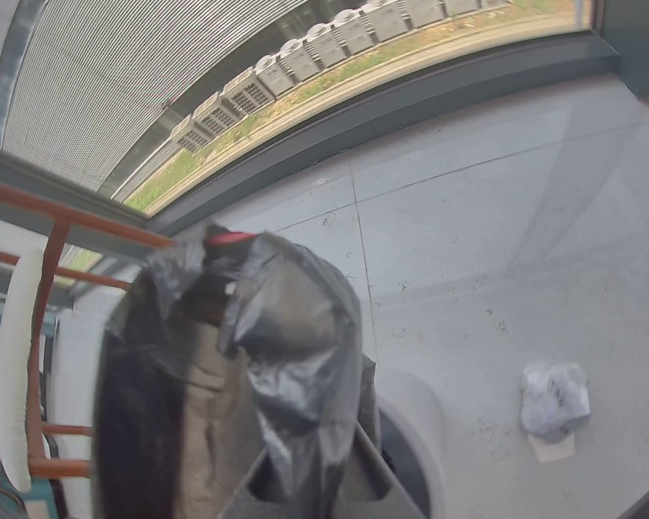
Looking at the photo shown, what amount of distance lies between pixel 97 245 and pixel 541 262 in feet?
3.733

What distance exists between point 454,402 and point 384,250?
0.267 meters

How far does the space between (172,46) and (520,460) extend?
936mm

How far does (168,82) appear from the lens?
1.516 ft

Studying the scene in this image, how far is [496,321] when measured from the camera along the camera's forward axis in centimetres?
33.2

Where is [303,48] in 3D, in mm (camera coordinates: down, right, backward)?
(-408, -39, -423)

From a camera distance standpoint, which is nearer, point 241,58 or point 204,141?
point 241,58

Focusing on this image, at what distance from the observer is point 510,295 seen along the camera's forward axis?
0.331m

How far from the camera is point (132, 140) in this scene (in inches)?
22.72

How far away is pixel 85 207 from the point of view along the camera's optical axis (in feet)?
2.173

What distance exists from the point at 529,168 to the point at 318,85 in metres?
0.444

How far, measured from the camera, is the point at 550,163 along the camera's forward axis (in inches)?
13.34

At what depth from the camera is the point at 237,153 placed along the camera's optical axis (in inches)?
25.01

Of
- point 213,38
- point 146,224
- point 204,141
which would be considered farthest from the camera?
point 146,224

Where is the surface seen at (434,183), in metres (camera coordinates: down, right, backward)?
(-0.135, 0.194, -0.433)

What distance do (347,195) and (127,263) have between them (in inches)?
40.71

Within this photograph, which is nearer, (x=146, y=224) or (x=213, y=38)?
(x=213, y=38)

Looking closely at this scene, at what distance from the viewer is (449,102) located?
16.80 inches

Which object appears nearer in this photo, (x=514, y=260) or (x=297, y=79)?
(x=514, y=260)

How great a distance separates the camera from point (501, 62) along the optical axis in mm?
365

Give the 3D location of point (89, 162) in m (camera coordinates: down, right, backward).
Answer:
(-0.302, -0.717, -0.603)

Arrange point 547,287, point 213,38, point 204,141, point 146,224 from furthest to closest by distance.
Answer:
point 146,224 > point 204,141 > point 213,38 > point 547,287

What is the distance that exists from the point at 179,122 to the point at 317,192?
0.400m
